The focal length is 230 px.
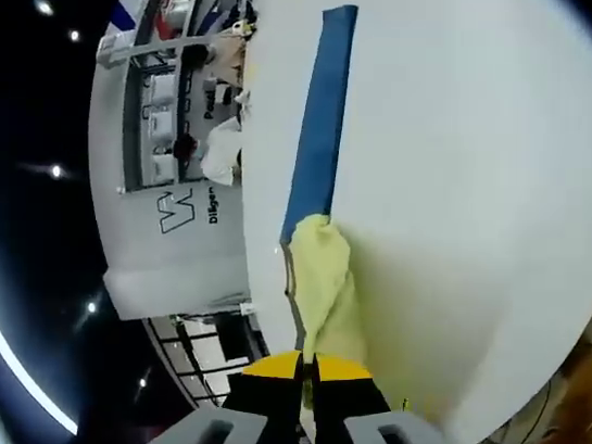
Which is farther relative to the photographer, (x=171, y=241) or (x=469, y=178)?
(x=171, y=241)

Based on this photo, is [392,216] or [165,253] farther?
[165,253]

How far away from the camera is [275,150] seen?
54.7cm

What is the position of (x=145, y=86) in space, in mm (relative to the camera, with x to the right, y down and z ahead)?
(-1823, -1730, 1980)

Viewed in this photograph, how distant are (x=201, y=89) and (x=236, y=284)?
2552mm

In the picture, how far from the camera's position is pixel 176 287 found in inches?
102.98

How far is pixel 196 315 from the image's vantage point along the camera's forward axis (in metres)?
2.554

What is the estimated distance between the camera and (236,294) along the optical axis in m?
2.899

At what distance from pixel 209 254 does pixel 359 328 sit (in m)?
2.815

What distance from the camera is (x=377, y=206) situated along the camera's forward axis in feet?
0.728

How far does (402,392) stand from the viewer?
7.03 inches

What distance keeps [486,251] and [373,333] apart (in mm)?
172

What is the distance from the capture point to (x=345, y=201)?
0.909 feet

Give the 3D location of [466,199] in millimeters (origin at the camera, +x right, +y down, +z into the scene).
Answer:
(116, -19, 125)

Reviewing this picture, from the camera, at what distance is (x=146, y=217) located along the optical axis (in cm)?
242.1

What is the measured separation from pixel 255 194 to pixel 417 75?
28.86 inches

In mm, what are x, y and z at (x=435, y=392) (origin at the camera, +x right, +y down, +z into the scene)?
(130, 153, 137)

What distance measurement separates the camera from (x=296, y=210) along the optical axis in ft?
1.409

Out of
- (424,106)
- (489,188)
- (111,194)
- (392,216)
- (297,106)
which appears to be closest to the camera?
(489,188)

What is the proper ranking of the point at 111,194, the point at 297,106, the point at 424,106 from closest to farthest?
the point at 424,106 → the point at 297,106 → the point at 111,194

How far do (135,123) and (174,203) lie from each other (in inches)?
44.89

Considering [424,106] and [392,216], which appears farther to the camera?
[392,216]

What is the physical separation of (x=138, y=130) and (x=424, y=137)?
294.9 cm
